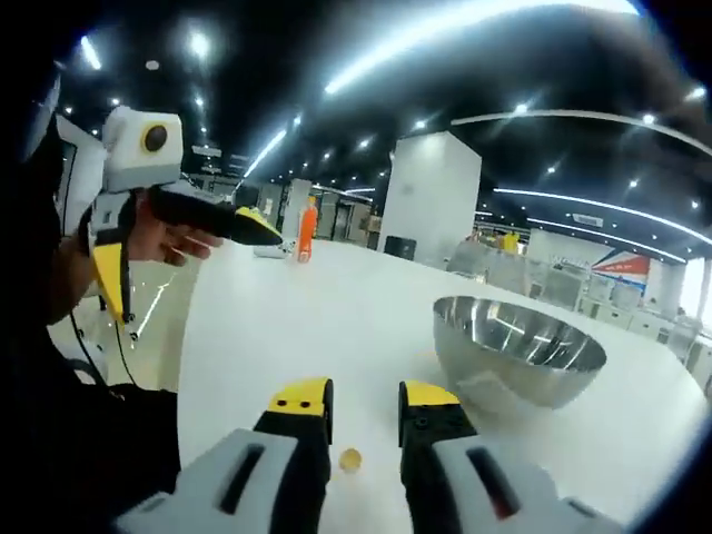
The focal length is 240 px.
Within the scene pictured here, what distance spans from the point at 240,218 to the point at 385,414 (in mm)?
216

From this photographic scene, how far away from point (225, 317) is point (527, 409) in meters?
0.377

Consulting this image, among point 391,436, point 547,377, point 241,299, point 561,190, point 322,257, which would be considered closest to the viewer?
point 547,377

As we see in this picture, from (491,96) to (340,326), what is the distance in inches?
125.53

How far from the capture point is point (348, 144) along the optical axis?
172.78 inches

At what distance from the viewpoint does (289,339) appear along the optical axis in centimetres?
28.6

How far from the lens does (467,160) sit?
129.41 inches

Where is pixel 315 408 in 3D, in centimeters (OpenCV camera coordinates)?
(-2.0, 5.6, 8.0)

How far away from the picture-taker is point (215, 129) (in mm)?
3833

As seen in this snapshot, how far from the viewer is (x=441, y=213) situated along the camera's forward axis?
3.053 meters

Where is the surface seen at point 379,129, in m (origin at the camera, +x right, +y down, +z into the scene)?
(0.237, -2.466, 3.624)

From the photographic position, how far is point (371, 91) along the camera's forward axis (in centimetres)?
257.9

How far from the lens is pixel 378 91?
2.555 m

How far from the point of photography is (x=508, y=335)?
0.257m

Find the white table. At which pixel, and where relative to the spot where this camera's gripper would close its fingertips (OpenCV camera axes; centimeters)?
(277, 322), offset (-14.4, 2.4, 20.0)

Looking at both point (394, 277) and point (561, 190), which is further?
point (561, 190)

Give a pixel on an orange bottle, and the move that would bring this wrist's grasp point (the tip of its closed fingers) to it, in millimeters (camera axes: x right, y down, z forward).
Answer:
(306, 233), offset (-217, -178, 652)

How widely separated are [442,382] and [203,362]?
0.269 m

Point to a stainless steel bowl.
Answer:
(516, 350)
